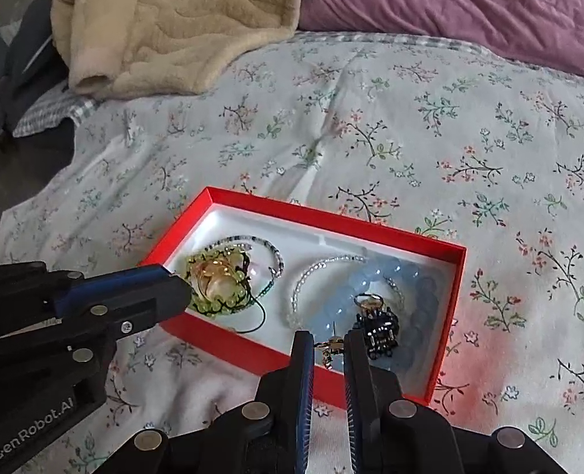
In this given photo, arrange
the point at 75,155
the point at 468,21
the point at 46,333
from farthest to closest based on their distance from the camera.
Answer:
the point at 75,155 → the point at 468,21 → the point at 46,333

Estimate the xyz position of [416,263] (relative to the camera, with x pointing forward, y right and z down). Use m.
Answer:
(0.193, 0.071, 0.015)

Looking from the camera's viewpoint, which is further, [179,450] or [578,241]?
[578,241]

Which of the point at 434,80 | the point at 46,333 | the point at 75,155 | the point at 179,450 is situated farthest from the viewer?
the point at 75,155

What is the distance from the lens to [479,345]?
18.9cm

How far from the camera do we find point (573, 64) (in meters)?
0.365

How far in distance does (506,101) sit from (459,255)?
23.9 centimetres

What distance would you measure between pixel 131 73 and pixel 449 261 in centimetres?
64.3

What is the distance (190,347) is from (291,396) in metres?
0.160

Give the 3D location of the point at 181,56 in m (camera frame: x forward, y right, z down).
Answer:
(0.514, -0.192, -0.300)

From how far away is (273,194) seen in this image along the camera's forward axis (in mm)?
307

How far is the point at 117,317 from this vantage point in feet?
0.389

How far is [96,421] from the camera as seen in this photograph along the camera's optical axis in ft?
0.630

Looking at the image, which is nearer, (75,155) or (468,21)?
(468,21)

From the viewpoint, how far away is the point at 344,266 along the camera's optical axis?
0.678 feet

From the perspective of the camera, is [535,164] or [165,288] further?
[535,164]

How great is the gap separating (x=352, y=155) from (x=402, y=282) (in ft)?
0.570

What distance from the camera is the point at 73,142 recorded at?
0.641m

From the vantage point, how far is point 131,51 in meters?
0.623

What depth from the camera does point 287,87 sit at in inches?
15.55

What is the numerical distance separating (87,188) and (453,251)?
1.522 ft

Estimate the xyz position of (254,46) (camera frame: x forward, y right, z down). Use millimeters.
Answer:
(499, -66, -301)

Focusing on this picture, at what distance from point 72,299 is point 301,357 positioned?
0.102m
